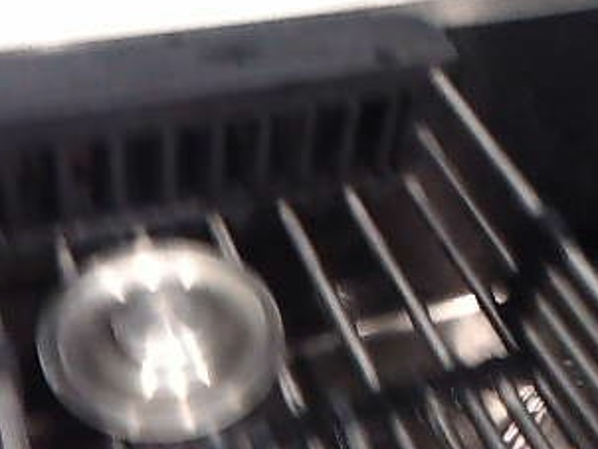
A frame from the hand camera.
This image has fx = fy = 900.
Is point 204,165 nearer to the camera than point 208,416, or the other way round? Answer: point 208,416
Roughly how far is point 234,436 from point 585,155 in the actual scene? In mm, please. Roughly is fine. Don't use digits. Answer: two hundred eighty-one millimetres
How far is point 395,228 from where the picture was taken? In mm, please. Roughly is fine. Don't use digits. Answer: four hundred thirteen millimetres
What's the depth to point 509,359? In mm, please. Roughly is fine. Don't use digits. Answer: three hundred forty-nine millimetres
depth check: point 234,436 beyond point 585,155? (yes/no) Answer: no
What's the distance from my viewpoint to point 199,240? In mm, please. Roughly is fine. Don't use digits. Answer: three hundred eighty-eight millimetres
